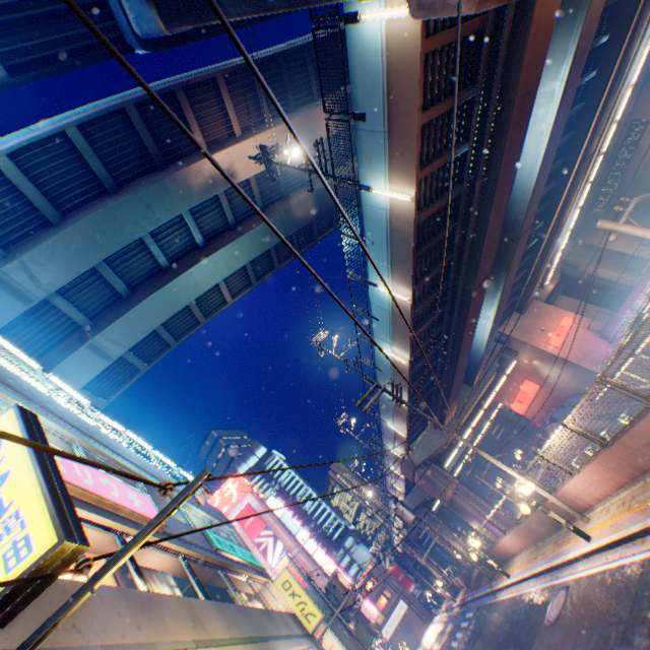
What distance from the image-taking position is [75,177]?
54.5 ft

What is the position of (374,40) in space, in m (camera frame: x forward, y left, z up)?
(9.29, -1.41, 8.14)

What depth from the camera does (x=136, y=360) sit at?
22906mm

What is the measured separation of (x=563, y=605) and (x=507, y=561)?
42.8ft

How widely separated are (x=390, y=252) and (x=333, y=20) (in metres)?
7.91

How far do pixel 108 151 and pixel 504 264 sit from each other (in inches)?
933

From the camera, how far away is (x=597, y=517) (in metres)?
10.9

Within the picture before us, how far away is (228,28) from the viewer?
2004 millimetres

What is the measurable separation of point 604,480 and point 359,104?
14830 mm

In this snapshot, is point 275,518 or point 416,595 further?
point 416,595

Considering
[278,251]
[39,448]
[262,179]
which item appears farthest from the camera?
[278,251]

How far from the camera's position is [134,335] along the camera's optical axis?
2059 centimetres

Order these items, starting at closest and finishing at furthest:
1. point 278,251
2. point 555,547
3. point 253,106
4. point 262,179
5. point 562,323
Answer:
point 555,547, point 253,106, point 262,179, point 278,251, point 562,323

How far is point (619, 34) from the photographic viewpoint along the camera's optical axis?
19.0 meters

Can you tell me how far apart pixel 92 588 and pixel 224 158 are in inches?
851

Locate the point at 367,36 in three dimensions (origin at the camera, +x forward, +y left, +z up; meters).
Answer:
(9.35, -1.21, 8.31)

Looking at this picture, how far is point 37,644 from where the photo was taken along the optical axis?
273 cm

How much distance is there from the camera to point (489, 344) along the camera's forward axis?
1091 inches

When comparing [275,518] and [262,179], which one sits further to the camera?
[275,518]

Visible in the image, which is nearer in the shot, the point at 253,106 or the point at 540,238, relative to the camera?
the point at 253,106

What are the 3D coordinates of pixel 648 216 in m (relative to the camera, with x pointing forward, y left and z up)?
(41.34, -41.15, 13.76)

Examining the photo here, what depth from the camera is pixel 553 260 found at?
35.0 m

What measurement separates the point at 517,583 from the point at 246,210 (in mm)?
27981
